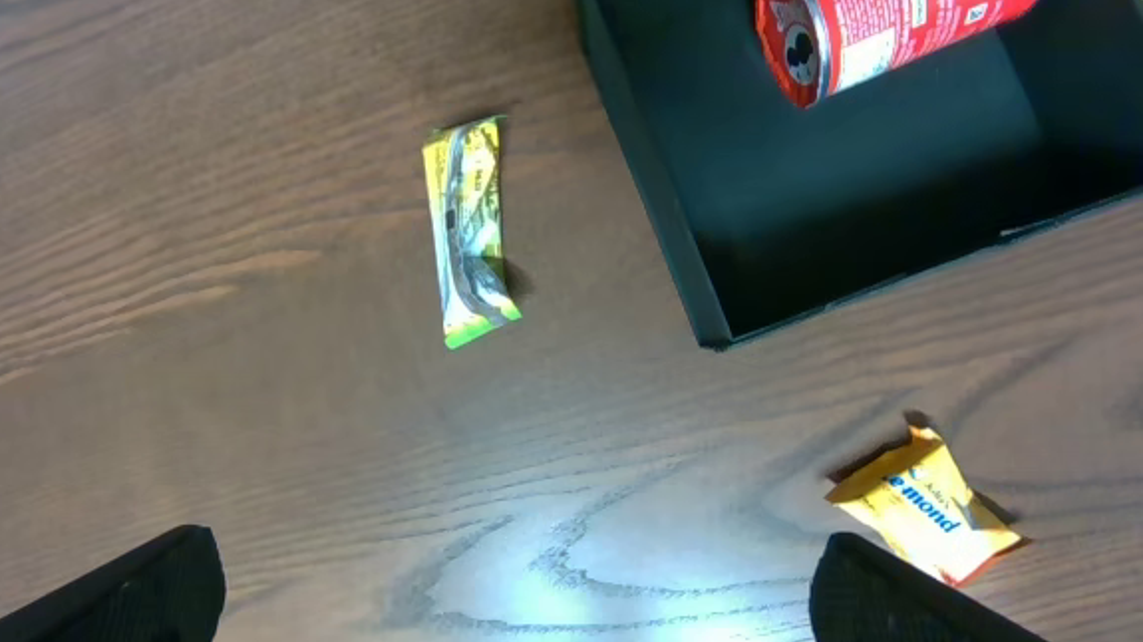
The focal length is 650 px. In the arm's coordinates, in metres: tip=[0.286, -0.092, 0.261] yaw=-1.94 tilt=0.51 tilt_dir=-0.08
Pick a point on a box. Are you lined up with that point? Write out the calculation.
Box: at (821, 201)
Spot straight below the gripper: (585, 407)
Offset right in the image ≈ 0.125 m
Offset up in the image ≈ 0.110 m
Image right, in the arm's axes = (cos(yaw), sin(yaw)) = (cos(-1.94), sin(-1.94)) = (-0.361, -0.933)
Image up, in the arm's axes = (-sin(yaw), cos(yaw)) = (0.933, -0.361)
Move = offset right × image right + offset up × image up = 0.125 × (-0.361, -0.933) + 0.110 × (0.933, -0.361) = (0.058, -0.156) m
Goal = tip + move = (0.286, -0.092) + (0.058, -0.156) = (0.344, -0.248) m
Length of the move = √(0.058² + (-0.156)²) = 0.166 m
Lined up (within 0.02 m)? 0.166 ≥ 0.02, so no
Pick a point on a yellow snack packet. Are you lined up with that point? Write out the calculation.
Yellow snack packet: at (907, 493)
Spot straight below the gripper: (585, 407)
Offset right in the image ≈ 0.157 m
Offset up in the image ≈ -0.037 m
Image right, in the arm's axes = (cos(yaw), sin(yaw)) = (cos(-1.94), sin(-1.94)) = (-0.361, -0.933)
Image up, in the arm's axes = (-sin(yaw), cos(yaw)) = (0.933, -0.361)
Move = offset right × image right + offset up × image up = 0.157 × (-0.361, -0.933) + (-0.037) × (0.933, -0.361) = (-0.091, -0.133) m
Goal = tip + move = (0.286, -0.092) + (-0.091, -0.133) = (0.195, -0.225) m
Length of the move = √((-0.091)² + (-0.133)²) = 0.161 m
Lined up (within 0.02 m)? 0.161 ≥ 0.02, so no
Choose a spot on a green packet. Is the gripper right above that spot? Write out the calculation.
Green packet: at (460, 152)
Spot straight below the gripper: (585, 407)
Offset right in the image ≈ -0.065 m
Offset up in the image ≈ 0.137 m
Image right, in the arm's axes = (cos(yaw), sin(yaw)) = (cos(-1.94), sin(-1.94)) = (-0.361, -0.933)
Image up, in the arm's axes = (-sin(yaw), cos(yaw)) = (0.933, -0.361)
Move = offset right × image right + offset up × image up = -0.065 × (-0.361, -0.933) + 0.137 × (0.933, -0.361) = (0.151, 0.011) m
Goal = tip + move = (0.286, -0.092) + (0.151, 0.011) = (0.437, -0.081) m
Length of the move = √(0.151² + 0.011²) = 0.151 m
Lined up (within 0.02 m)? 0.151 ≥ 0.02, so no
